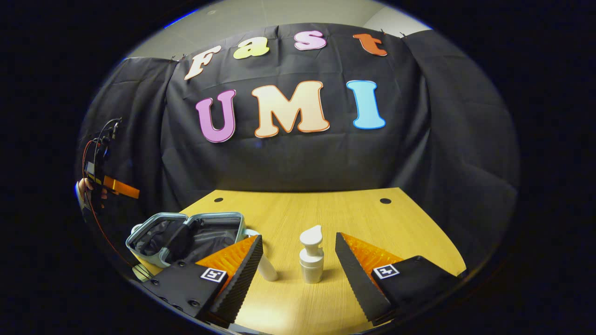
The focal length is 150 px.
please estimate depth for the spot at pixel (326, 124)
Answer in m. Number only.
0.689
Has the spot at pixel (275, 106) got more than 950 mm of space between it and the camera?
no
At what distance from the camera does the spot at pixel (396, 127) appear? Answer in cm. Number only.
65.1
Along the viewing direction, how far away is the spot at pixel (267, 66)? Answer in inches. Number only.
25.0
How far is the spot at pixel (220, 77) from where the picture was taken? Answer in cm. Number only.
65.6
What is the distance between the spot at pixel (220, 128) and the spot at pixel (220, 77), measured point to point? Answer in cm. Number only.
40.5
